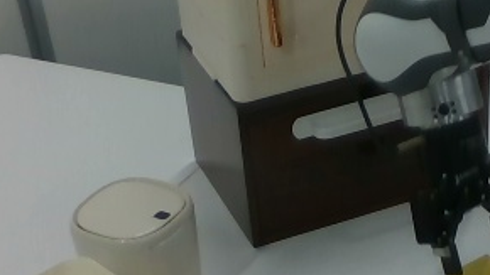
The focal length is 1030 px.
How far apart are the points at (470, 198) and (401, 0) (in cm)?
26.7
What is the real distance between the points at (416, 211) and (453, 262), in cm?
7.0
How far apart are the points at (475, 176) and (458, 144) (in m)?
0.06
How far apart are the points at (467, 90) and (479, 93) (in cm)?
2.2
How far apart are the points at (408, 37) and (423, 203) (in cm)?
22.4
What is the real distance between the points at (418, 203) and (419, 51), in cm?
22.0
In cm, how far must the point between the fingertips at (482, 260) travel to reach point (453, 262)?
5.4
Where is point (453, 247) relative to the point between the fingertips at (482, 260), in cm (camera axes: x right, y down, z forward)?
-3.9, -1.8, -4.4
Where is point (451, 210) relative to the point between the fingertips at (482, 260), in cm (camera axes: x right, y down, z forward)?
-3.9, -5.7, -3.2
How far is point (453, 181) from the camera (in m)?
1.10
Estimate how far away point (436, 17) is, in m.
0.89
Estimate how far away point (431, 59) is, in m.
0.91
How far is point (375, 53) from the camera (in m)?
0.95
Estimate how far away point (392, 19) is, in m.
0.93
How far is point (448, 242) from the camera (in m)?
1.09
